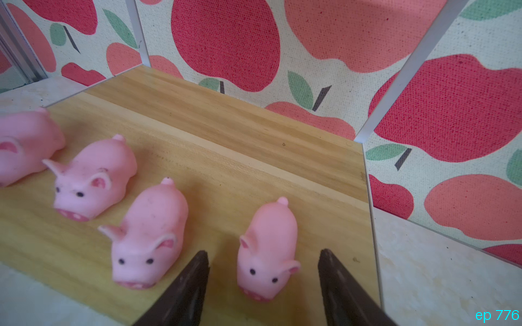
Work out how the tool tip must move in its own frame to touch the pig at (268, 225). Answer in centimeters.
Shift 0.4cm to the right, 1.1cm up and 1.0cm forward.
